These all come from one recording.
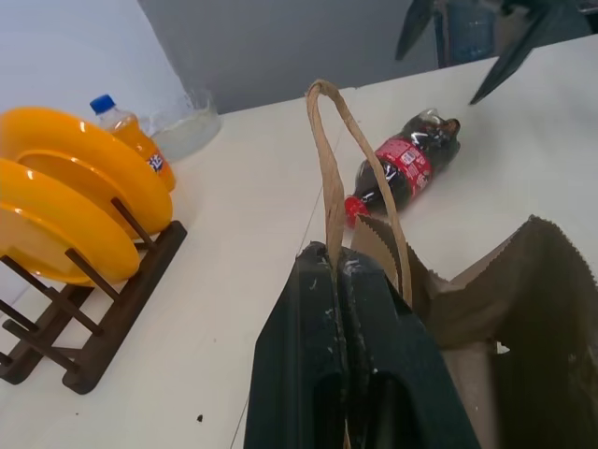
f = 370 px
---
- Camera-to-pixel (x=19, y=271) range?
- 34.9 centimeters
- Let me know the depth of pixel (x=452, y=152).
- 37.1 centimeters
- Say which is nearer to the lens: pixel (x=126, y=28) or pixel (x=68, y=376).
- pixel (x=68, y=376)
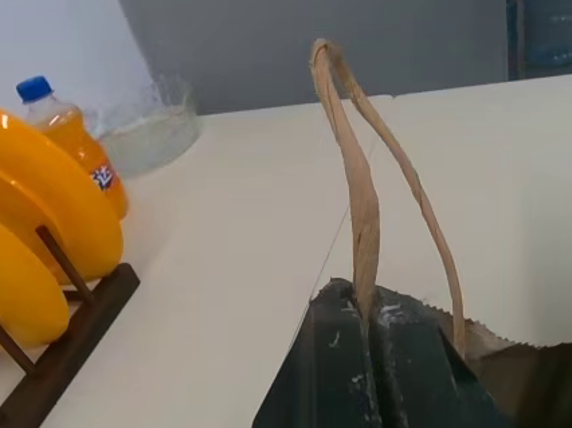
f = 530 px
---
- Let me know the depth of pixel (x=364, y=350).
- 7.0 centimeters
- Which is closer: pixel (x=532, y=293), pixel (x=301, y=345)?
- pixel (x=301, y=345)
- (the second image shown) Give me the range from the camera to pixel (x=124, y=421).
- 34.1 centimeters
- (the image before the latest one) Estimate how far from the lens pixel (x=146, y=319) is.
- 37.3 centimeters
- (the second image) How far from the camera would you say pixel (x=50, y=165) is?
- 36.7 centimeters
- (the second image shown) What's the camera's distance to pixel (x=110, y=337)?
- 42.0 centimeters
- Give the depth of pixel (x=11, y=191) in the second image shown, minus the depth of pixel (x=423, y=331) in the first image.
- 31.8 centimeters
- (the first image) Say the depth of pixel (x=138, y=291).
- 38.8 centimeters
